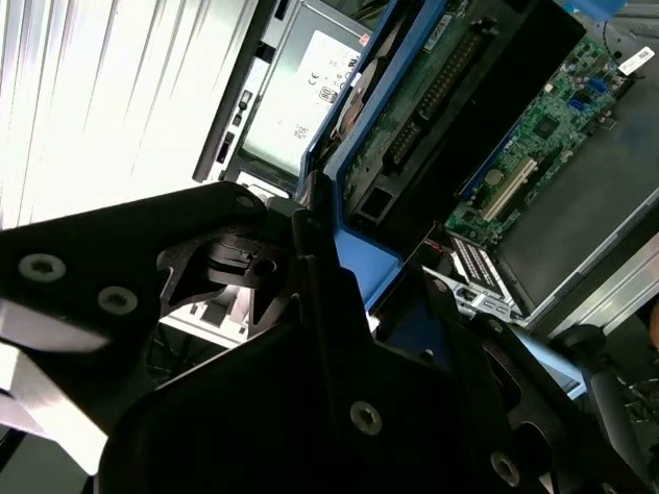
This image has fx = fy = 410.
Operator: Point (x=24, y=75) and point (x=201, y=208): which is further from the camera?
Robot: point (x=24, y=75)
Operator: Point (x=222, y=367) and point (x=441, y=360): which is further from the camera?
Robot: point (x=441, y=360)
Operator: Point (x=485, y=276) and point (x=383, y=391): which is further from the camera?
Robot: point (x=485, y=276)
